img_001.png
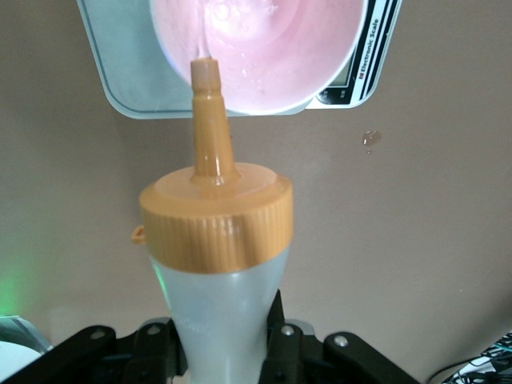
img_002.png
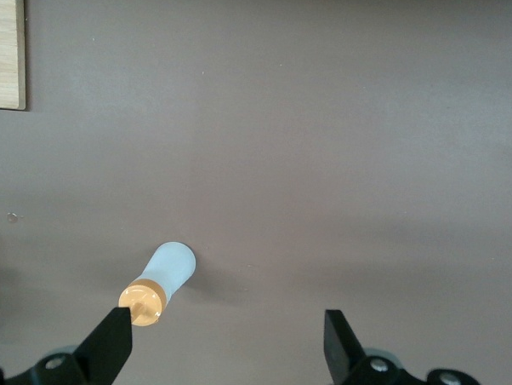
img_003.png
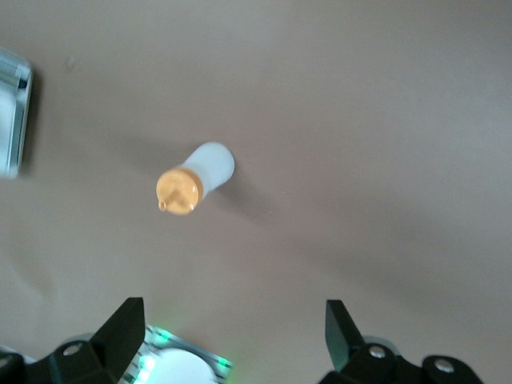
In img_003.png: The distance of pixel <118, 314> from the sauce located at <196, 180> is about 239 millimeters.
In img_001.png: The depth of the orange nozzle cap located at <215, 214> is 80 millimeters.
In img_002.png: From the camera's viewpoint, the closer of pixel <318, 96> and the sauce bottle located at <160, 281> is the sauce bottle located at <160, 281>.
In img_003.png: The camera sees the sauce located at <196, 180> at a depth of 360 millimeters.
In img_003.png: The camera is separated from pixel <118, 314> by 131 millimeters.
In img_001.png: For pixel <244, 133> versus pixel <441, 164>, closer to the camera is pixel <244, 133>.
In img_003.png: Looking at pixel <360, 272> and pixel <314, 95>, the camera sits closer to pixel <314, 95>.
